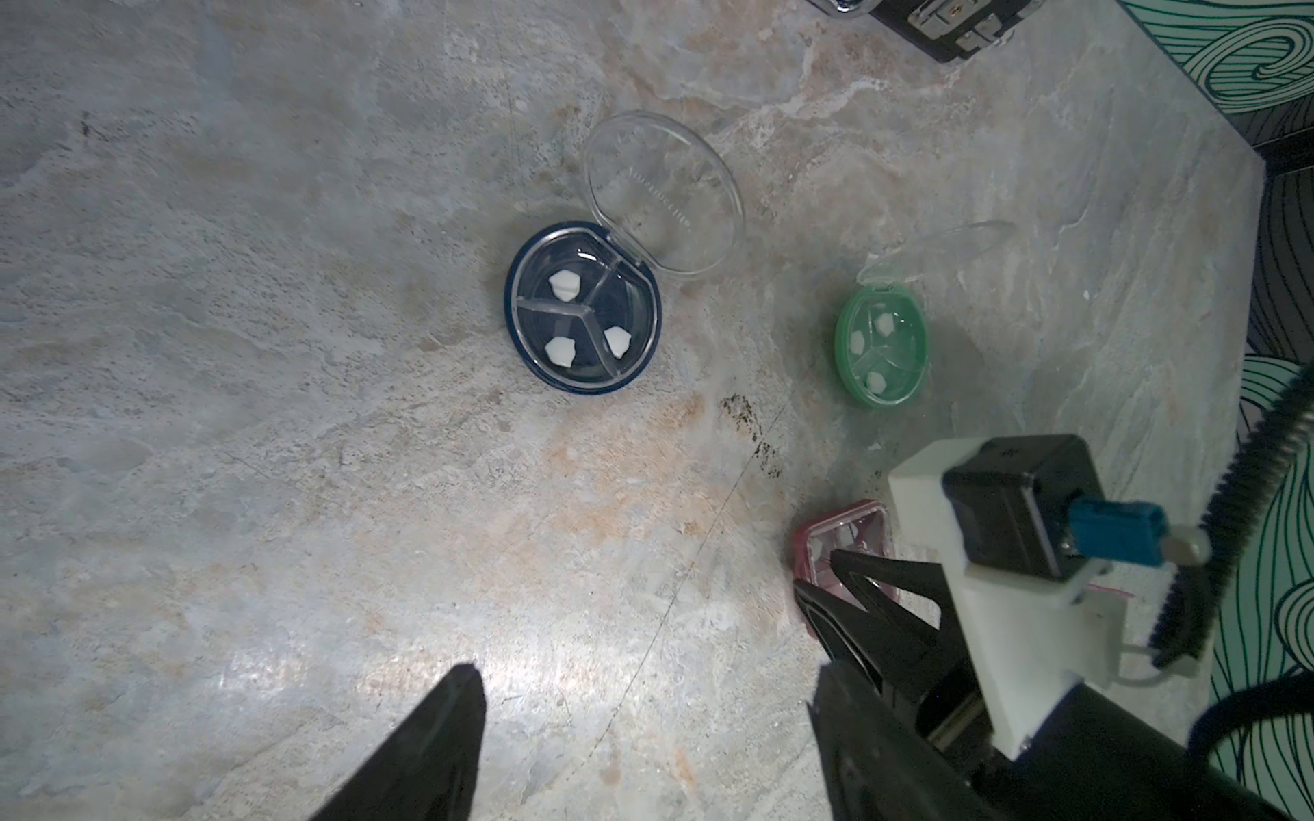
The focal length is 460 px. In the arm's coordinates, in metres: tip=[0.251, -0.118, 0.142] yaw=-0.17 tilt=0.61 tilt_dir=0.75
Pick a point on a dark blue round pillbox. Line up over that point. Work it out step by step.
Dark blue round pillbox: pixel (583, 306)
Where the gripper would land: (539, 533)
Offset right in the picture: about 0.020 m
Offset up in the picture: about 0.102 m
Picture right, in the arm's axes = (cos(yaw), sin(yaw)) = (cos(-0.17), sin(-0.17)) = (0.986, -0.169)
Picture up, in the arm's axes = (-sin(yaw), cos(yaw)) = (0.169, 0.986)
Move = offset right * picture right + offset up * picture up = 0.020 * (0.986, -0.169) + 0.102 * (0.169, 0.986) = (0.037, 0.097) m
Target = tip + move = (0.251, -0.118) + (0.037, 0.097) = (0.288, -0.021) m
Length of the move = sqrt(0.037^2 + 0.097^2) = 0.104 m
Already lined up (within 0.02 m)? 0.104 >= 0.02, so no
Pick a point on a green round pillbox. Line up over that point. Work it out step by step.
Green round pillbox: pixel (881, 347)
Where the gripper would land: (539, 533)
Offset right in the picture: about 0.217 m
Offset up in the picture: about 0.093 m
Picture right, in the arm's axes = (cos(yaw), sin(yaw)) = (cos(-0.17), sin(-0.17)) = (0.986, -0.169)
Picture up, in the arm's axes = (-sin(yaw), cos(yaw)) = (0.169, 0.986)
Move = offset right * picture right + offset up * picture up = 0.217 * (0.986, -0.169) + 0.093 * (0.169, 0.986) = (0.230, 0.055) m
Target = tip + move = (0.251, -0.118) + (0.230, 0.055) = (0.481, -0.063) m
Length of the move = sqrt(0.230^2 + 0.055^2) = 0.236 m
Already lined up (within 0.02 m)? 0.236 >= 0.02, so no
